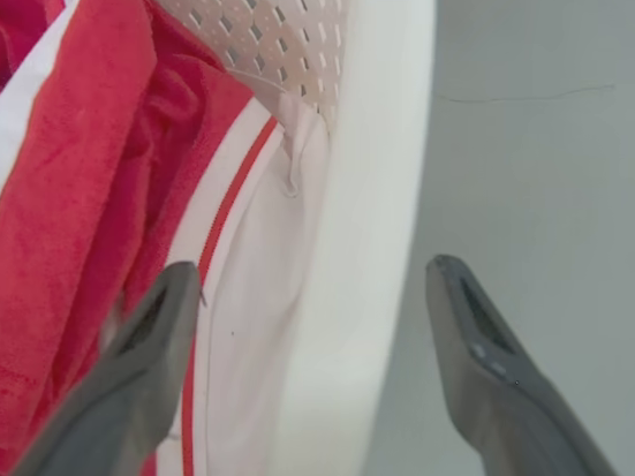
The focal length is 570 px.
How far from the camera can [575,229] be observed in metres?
0.205

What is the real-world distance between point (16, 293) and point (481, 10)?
0.188 m

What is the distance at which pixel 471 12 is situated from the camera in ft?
0.704

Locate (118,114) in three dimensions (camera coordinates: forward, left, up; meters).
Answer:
(0.142, 0.051, 0.032)

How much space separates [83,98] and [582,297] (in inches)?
6.83

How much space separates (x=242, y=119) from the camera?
16.7cm

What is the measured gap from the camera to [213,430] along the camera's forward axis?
0.569ft

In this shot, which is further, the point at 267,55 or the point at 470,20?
the point at 470,20

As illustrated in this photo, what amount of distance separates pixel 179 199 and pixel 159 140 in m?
0.019

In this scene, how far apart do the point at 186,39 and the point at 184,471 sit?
13.0cm

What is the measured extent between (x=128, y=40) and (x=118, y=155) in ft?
0.100

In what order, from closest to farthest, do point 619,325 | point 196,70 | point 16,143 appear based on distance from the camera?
1. point 16,143
2. point 196,70
3. point 619,325

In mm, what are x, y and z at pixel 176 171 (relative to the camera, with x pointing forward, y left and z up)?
(159, 40, 19)

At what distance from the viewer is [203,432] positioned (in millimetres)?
172

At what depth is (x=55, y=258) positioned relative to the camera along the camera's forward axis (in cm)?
14.1

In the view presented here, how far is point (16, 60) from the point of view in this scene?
17.0cm

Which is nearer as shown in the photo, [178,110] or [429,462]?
[178,110]

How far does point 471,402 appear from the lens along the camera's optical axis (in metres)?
0.083

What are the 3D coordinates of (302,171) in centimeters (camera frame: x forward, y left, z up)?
(17.8, 0.5, 2.1)

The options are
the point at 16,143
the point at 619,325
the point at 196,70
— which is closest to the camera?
the point at 16,143

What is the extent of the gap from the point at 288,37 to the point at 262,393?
107 mm

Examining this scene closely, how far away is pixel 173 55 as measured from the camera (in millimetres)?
168
